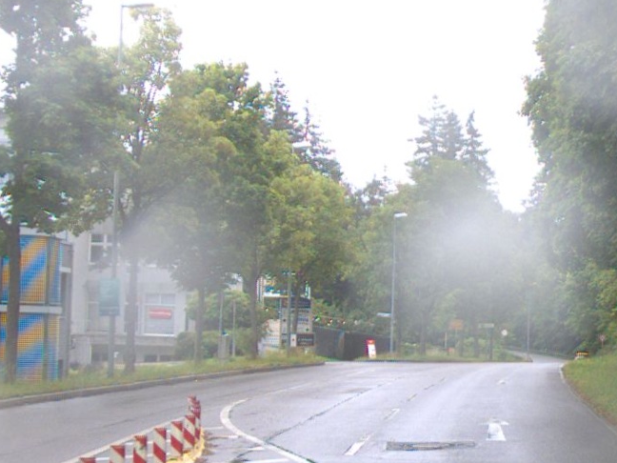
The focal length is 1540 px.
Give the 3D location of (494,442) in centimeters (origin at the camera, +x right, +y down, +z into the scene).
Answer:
(240, 261, 1981)

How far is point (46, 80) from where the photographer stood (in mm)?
30183

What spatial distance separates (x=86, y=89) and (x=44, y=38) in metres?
1.77

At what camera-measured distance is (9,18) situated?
99.6 feet

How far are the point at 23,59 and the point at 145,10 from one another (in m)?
6.18

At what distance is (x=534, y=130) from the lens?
6194 centimetres

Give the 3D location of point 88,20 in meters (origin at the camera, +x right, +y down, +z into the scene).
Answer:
(-4.57, -4.20, 33.50)

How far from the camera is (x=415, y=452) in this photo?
18.3 m

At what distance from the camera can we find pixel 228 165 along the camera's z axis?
4912cm

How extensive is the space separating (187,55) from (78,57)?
22.4ft

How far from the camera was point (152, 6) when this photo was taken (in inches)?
1583

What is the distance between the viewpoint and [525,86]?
62.3 m

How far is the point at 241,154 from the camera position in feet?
160

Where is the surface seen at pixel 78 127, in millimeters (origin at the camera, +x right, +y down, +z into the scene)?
(-4507, -1965, 31679)

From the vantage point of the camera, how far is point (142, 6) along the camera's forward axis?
4022 cm

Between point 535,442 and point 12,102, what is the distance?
52.0ft
